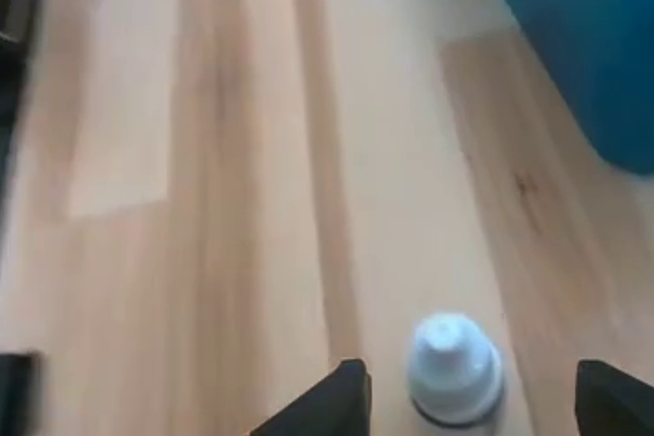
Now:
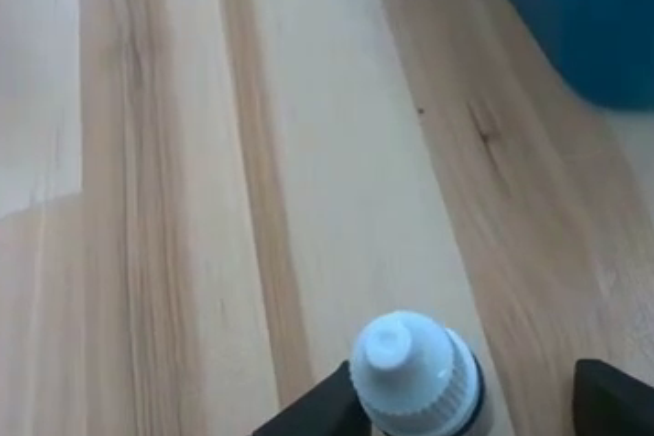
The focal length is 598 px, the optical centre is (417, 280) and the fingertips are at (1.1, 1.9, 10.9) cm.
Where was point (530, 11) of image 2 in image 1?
[566, 86]
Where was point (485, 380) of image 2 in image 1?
[506, 383]
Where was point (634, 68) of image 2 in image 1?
[653, 140]
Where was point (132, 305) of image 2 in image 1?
[207, 304]
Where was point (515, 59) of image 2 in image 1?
[551, 123]
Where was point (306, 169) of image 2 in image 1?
[368, 203]
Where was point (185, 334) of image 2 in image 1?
[254, 335]
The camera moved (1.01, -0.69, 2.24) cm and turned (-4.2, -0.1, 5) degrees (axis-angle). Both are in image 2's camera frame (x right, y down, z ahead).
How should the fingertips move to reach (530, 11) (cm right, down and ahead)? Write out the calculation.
In image 1: (566, 86)
Lens distortion: small
Without the rotation = (566, 86) rotated by (4.2, 0.1, -5) degrees = (551, 23)
Shift in x = 551 − 530 = 21 px
Pixels from centre = 551 − 417 = 134 px
Depth = (focal length × move right − pixels from centre × move ahead) / shift = (598 × 1.01 − 134 × 2.24) / 21 = (603.98 − 300.16) / 21 = 303.82 / 21 = 14.5 cm
Right of the camera = (x − centre x) × depth / focal length = (530 − 417) × 14.5 / 598 = 2.7 cm
Down from the camera = (y − centre y) × depth / focal length = (11 − 280) × 14.5 / 598 = -6.5 cm
Offset = (right, down, depth) − fingertips = (2.7, -6.5, 14.5) − (1.1, 1.9, 10.9) = (1.6, -8.4, 3.6) cm
Would closing now pinch that exact spot? no
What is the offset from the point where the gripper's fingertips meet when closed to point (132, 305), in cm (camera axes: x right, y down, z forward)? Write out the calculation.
In image 1: (207, 304)
Lens distortion: small
Without the rotation = (207, 304) rotated by (4.2, 0.1, -5) degrees = (209, 278)
Shift in x = 209 − 132 = 77 px
Pixels from centre = 209 − 417 = -208 px
Depth = (focal length × move right − pixels from centre × move ahead) / shift = (598 × 1.01 − (-208) × 2.24) / 77 = (603.98 − (-465.92)) / 77 = 1069.9 / 77 = 13.9 cm
Right of the camera = (x − centre x) × depth / focal length = (132 − 417) × 13.9 / 598 = -6.6 cm
Down from the camera = (y − centre y) × depth / focal length = (305 − 280) × 13.9 / 598 = 0.6 cm
Offset = (right, down, depth) − fingertips = (-6.6, 0.6, 13.9) − (1.1, 1.9, 10.9) = (-7.7, -1.3, 3.0) cm
Would closing now pinch that exact spot? no
